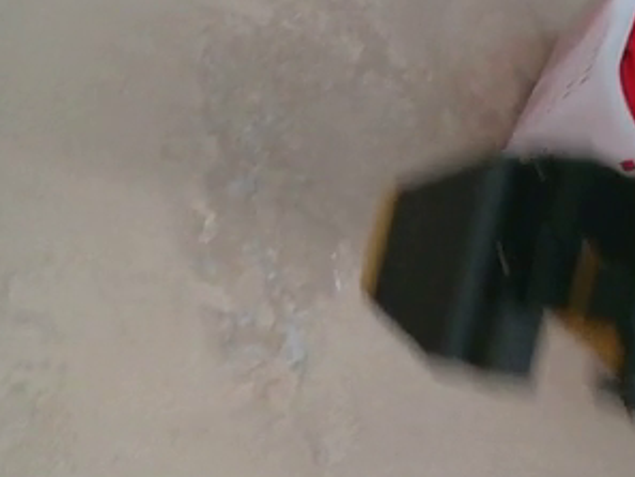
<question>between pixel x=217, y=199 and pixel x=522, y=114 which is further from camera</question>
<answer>pixel x=522, y=114</answer>
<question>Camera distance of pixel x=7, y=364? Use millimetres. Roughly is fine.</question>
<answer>276 mm</answer>
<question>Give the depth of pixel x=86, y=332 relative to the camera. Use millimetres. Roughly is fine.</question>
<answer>296 mm</answer>
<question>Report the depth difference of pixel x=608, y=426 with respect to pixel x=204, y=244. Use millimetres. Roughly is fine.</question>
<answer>151 mm</answer>
